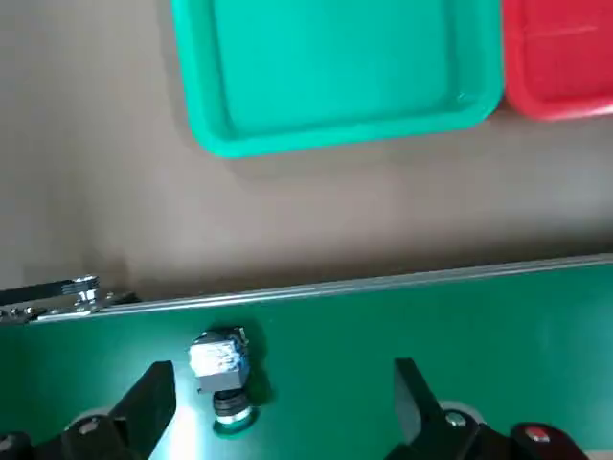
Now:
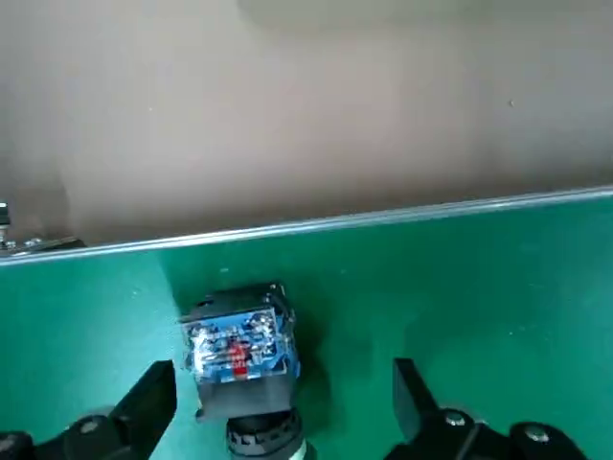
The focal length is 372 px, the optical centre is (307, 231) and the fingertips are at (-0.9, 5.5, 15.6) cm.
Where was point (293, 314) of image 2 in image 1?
[246, 343]
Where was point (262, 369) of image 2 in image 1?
[227, 368]
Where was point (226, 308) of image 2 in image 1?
[212, 340]
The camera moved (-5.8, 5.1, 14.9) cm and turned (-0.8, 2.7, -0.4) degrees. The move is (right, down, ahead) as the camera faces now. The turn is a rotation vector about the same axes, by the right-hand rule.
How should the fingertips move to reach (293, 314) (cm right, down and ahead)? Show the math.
Match in image 1: (246, 343)
Lens distortion: small
With the camera's turn undone = (246, 343) rotated by (0.8, -2.7, 0.4) degrees = (227, 338)
Disparity in x = 227 - 293 = -66 px
Pixels from centre = 227 - 307 = -80 px
Depth = (focal length * move right - pixels from centre * move ahead) / disparity = (372 * (-5.8) - (-80) * 14.9) / (-66) = (-2157.6 - (-1192)) / (-66) = -965.6 / (-66) = 14.6 cm
Right of the camera = (x - centre x) * depth / focal length = (293 - 307) * 14.6 / 372 = -0.5 cm
Down from the camera = (y - centre y) * depth / focal length = (314 - 231) * 14.6 / 372 = 3.3 cm
From the fingertips = (right, down, depth) - fingertips = (-0.5, 3.3, 14.6) - (-0.9, 5.5, 15.6) = (0.4, -2.2, -1.0) cm
If I closed now, would that point be between the fingertips? no
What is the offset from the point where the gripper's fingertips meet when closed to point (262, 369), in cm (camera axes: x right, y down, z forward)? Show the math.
Match in image 1: (227, 368)
Lens distortion: small
With the camera's turn undone = (227, 368) rotated by (0.8, -2.7, 0.4) degrees = (208, 363)
Disparity in x = 208 - 262 = -54 px
Pixels from centre = 208 - 307 = -99 px
Depth = (focal length * move right - pixels from centre * move ahead) / disparity = (372 * (-5.8) - (-99) * 14.9) / (-54) = (-2157.6 - (-1475.1)) / (-54) = -682.5 / (-54) = 12.6 cm
Right of the camera = (x - centre x) * depth / focal length = (262 - 307) * 12.6 / 372 = -1.5 cm
Down from the camera = (y - centre y) * depth / focal length = (369 - 231) * 12.6 / 372 = 4.7 cm
From the fingertips = (right, down, depth) - fingertips = (-1.5, 4.7, 12.6) - (-0.9, 5.5, 15.6) = (-0.6, -0.8, -3.0) cm
If I closed now, would that point be between the fingertips? maybe
